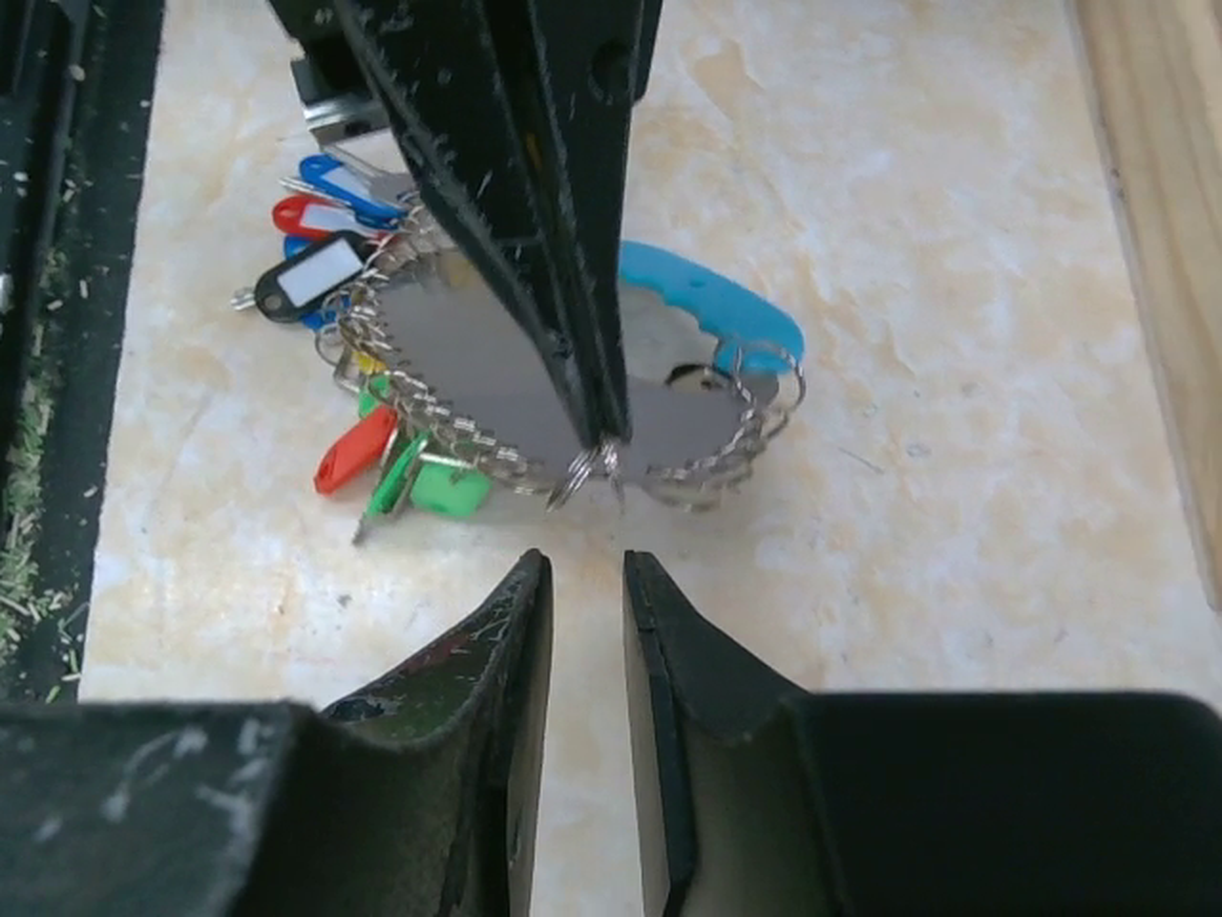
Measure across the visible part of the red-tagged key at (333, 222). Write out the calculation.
Physical span ~ 4.6 cm
Edges: (274, 210), (387, 233)
Apparent span = sqrt((387 - 274)**2 + (233 - 210)**2) = 115 px
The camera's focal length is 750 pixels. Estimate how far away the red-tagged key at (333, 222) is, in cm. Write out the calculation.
Depth = focal length * physical span / apparent span = 750 * 4.6 / 115 = 30.0 cm
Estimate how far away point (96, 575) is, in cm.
25.6
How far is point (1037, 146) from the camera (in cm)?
35.0
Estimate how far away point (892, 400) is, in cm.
30.9
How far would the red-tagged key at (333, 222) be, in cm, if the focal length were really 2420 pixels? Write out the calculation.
Depth = focal length * physical span / apparent span = 2420 * 4.6 / 115 = 96.8 cm
